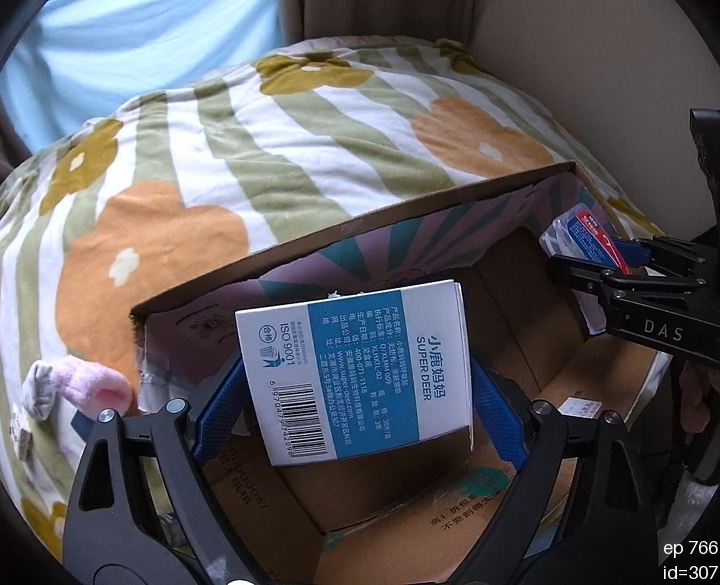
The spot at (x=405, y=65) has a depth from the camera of fifty-eight centimetres.
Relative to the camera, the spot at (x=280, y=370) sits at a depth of nine centimetres.
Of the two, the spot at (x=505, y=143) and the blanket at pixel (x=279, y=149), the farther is the spot at (x=505, y=143).
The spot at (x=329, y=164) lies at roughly thirty centimetres from the camera.
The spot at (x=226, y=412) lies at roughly eight centimetres from the camera.
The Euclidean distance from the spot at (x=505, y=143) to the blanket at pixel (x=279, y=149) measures thirty-eight centimetres.
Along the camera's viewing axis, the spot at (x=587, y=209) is fourteen centimetres out.
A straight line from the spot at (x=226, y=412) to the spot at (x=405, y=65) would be eighty centimetres long.
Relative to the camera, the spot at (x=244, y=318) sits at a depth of nine centimetres.
